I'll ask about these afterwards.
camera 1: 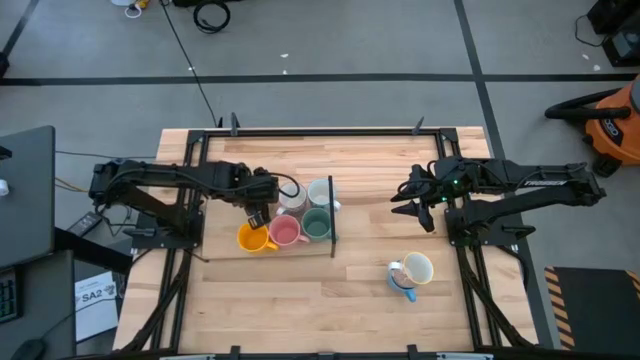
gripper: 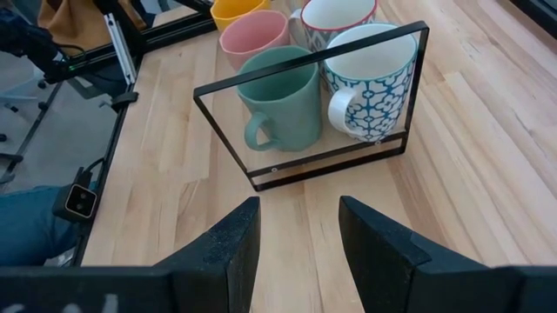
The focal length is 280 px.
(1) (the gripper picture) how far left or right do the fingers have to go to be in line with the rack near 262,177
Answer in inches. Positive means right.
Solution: -1.1
